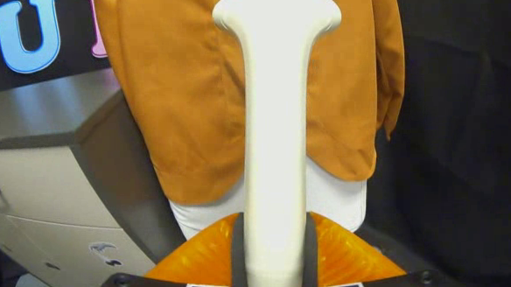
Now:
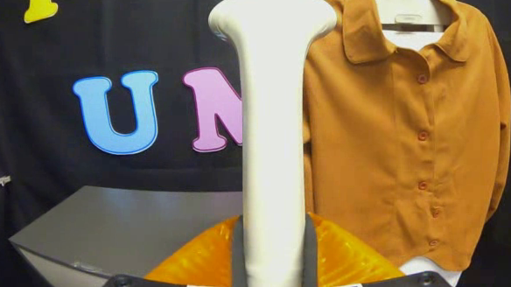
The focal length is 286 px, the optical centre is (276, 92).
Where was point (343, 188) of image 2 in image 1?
[147, 28]
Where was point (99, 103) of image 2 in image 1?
[12, 26]
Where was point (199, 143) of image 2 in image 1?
[96, 49]
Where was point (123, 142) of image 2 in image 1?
[32, 59]
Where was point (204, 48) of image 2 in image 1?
out of view
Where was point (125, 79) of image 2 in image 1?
out of view
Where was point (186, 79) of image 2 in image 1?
out of view
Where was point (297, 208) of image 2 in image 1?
on the gripper
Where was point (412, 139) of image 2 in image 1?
out of view
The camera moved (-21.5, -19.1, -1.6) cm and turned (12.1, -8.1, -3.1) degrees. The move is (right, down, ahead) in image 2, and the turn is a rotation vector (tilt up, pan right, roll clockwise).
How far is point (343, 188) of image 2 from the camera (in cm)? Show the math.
Same point in image 1: (147, 28)
Lens distortion: too large to triangulate
Estimated depth ≈ 39.4 cm
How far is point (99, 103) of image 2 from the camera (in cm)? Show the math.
Same point in image 1: (12, 26)
Lens distortion: too large to triangulate
Estimated depth ≈ 80.9 cm
